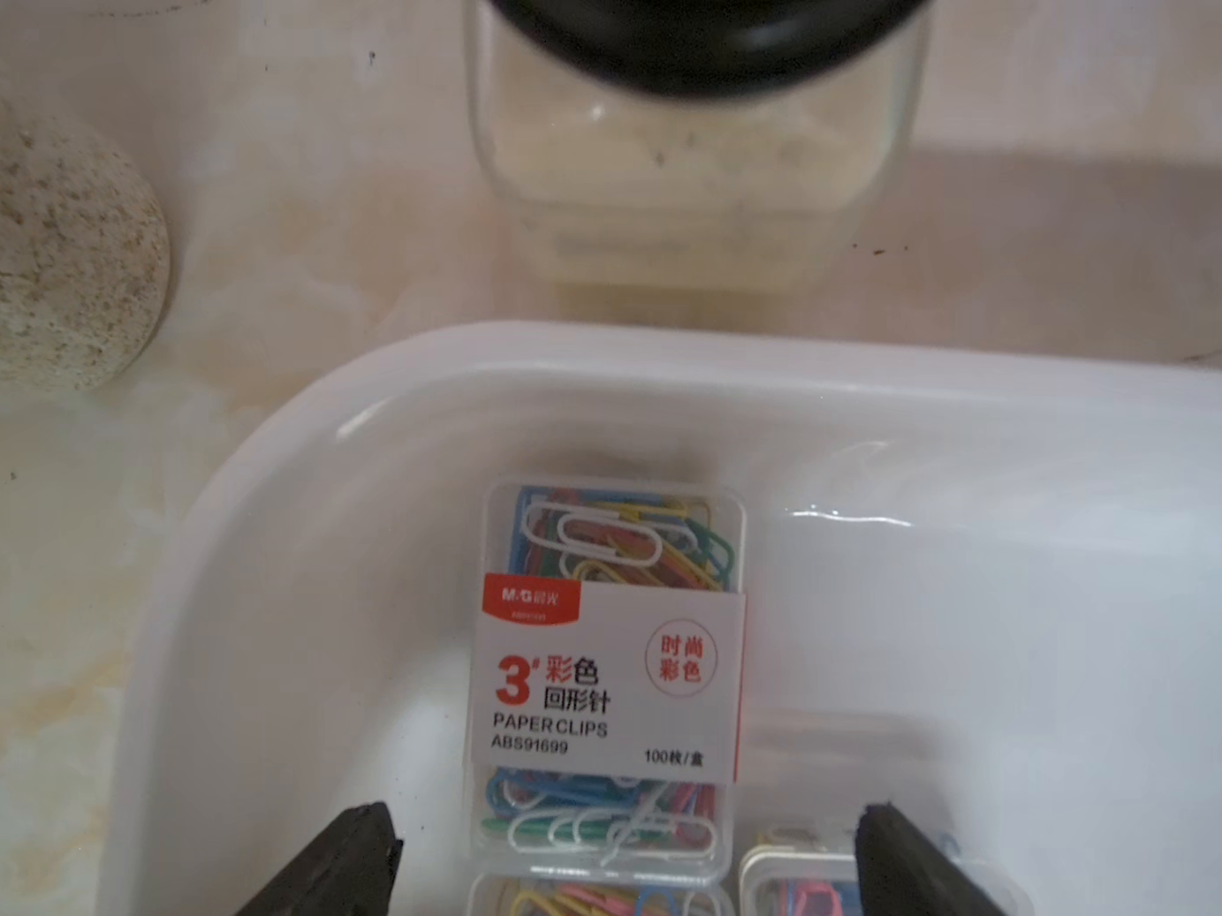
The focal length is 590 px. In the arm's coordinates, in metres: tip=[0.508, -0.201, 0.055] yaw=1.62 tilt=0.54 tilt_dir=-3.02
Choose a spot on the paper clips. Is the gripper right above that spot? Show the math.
Paper clips: at (610, 678)
Spot straight below the gripper: (612, 815)
Gap right in the image ≈ 0.000 m
Gap up in the image ≈ 0.023 m
Image right, in the arm's axes = (cos(yaw), sin(yaw)) = (cos(1.62), sin(1.62)) = (-0.049, 0.999)
Image up, in the arm's axes = (-sin(yaw), cos(yaw)) = (-0.999, -0.049)
Move = gap right × image right + gap up × image up = 0.000 × (-0.049, 0.999) + 0.023 × (-0.999, -0.049) = (-0.023, -0.001) m
New position = tip + move = (0.508, -0.201) + (-0.023, -0.001) = (0.485, -0.202) m
Distance to move = √((-0.023)² + (-0.001)²) = 0.023 m
Lined up (within 0.02 m)? 0.023 ≥ 0.02, so no
